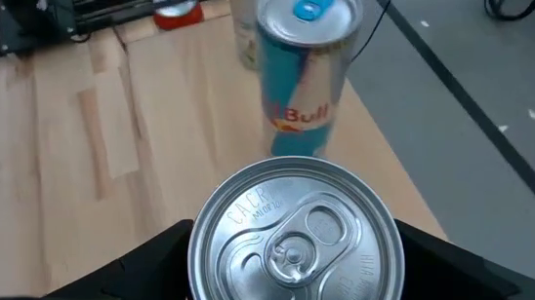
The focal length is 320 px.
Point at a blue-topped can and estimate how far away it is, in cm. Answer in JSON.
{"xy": [308, 28], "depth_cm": 14.9}
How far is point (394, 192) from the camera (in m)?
0.25
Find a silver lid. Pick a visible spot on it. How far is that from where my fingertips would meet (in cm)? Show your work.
Where the fingertips would meet: pixel (294, 232), depth ≈ 10.9 cm
Silver lid: pixel (297, 257), depth ≈ 7.9 cm
Forward = object depth - fingertip depth = 7.9 - 10.9 = -3.0 cm
Right of the fingertips ≈ -0.2 cm
Down from the fingertips ≈ 0.1 cm
Straight-line distance = √(forward² + right² + down²) = √((-3.0)² + (-0.2)² + 0.1²) = 3.0 cm
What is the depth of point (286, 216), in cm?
8.4
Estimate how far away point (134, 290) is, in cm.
6.3
